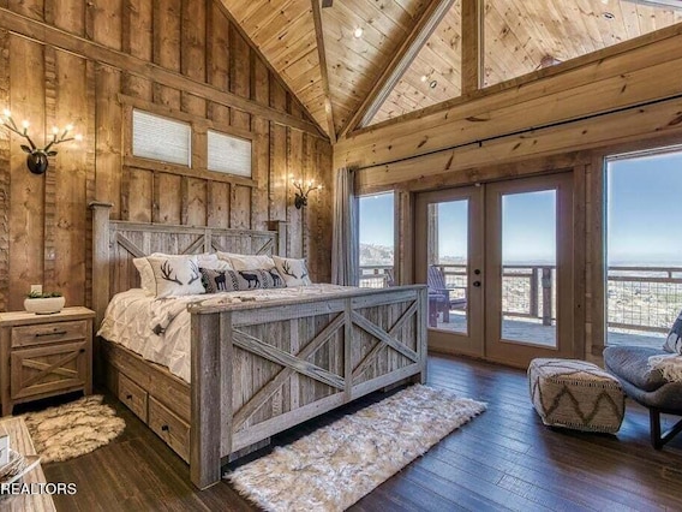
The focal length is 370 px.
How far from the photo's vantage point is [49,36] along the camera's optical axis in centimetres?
344

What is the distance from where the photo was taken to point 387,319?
10.7 ft

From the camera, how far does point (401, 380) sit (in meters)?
3.48

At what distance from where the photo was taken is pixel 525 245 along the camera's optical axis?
13.8 ft

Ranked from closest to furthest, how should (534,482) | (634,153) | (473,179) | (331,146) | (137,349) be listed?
(534,482) → (137,349) → (634,153) → (473,179) → (331,146)

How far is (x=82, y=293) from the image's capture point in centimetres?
362

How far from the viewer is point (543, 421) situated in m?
2.71

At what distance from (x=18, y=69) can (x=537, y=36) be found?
5.07 m

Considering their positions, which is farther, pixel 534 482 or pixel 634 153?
pixel 634 153

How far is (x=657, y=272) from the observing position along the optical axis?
3537 millimetres

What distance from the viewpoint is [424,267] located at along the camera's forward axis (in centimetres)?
513

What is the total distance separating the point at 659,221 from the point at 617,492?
260 cm

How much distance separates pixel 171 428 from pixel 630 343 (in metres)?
4.24

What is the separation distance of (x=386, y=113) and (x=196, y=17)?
2.69m

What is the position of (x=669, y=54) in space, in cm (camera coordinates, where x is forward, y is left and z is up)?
(318, -289, 177)

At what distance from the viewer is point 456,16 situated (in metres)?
4.48

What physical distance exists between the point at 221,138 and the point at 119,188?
1.38m

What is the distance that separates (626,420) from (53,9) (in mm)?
6128

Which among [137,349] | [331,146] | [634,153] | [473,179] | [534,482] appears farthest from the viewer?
[331,146]

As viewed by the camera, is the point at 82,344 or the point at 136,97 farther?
the point at 136,97

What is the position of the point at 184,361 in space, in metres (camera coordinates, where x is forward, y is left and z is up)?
(2.21, 0.93, -0.63)

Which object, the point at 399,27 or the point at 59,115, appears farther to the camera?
the point at 399,27

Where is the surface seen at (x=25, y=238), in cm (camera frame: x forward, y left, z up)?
(334, 282, 16)
